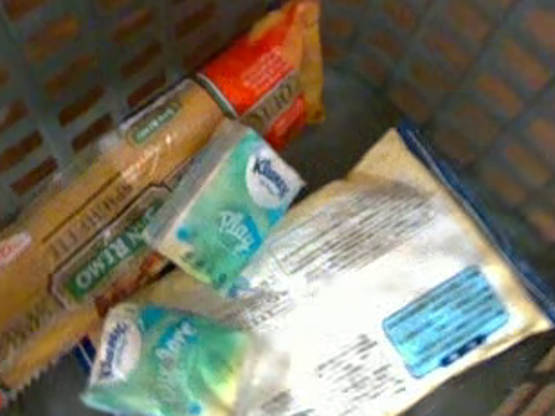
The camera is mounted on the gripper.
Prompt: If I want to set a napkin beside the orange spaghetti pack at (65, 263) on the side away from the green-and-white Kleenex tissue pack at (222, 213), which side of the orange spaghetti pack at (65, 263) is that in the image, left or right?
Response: Left

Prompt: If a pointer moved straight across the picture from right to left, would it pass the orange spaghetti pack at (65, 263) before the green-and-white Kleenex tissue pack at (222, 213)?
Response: No

